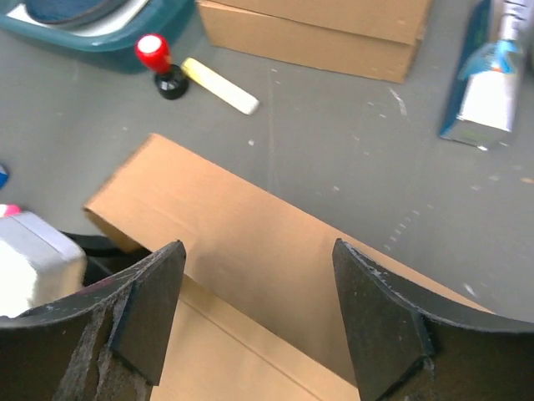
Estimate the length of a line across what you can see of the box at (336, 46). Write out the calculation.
True size ≈ 25.6 cm
Opposite edges: (204, 26), (412, 58)
Apparent size = sqrt((412 - 204)^2 + (58 - 26)^2) = 210 px
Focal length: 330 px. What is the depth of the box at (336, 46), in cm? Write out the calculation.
Depth = focal length * true size / apparent size = 330 * 25.6 / 210 = 40.2 cm
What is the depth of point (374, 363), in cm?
9.6
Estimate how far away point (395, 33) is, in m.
0.33
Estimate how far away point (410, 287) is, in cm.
9.3
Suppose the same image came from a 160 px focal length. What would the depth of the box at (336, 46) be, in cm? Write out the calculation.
Depth = focal length * true size / apparent size = 160 * 25.6 / 210 = 19.5 cm
